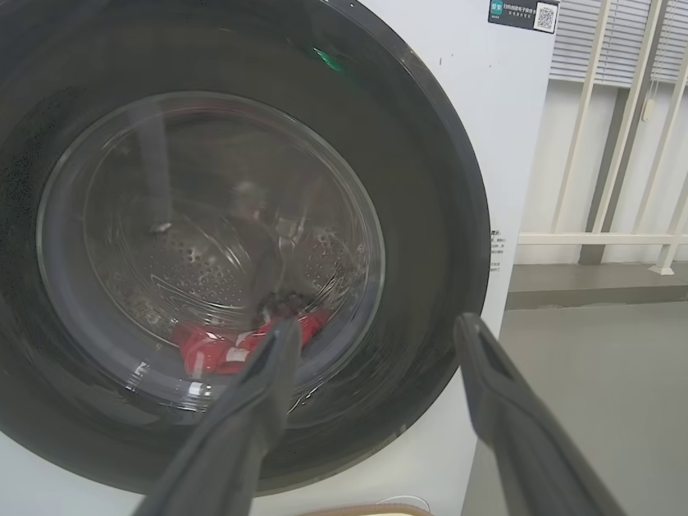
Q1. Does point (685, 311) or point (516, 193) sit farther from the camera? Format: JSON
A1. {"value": "point (685, 311)"}

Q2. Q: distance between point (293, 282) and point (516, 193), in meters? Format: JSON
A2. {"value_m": 0.260}

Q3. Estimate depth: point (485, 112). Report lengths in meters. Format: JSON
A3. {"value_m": 0.370}

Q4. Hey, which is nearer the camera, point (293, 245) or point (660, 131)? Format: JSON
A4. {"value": "point (293, 245)"}

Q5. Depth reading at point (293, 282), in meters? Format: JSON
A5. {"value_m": 0.468}

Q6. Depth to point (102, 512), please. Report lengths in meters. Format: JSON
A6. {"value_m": 0.448}

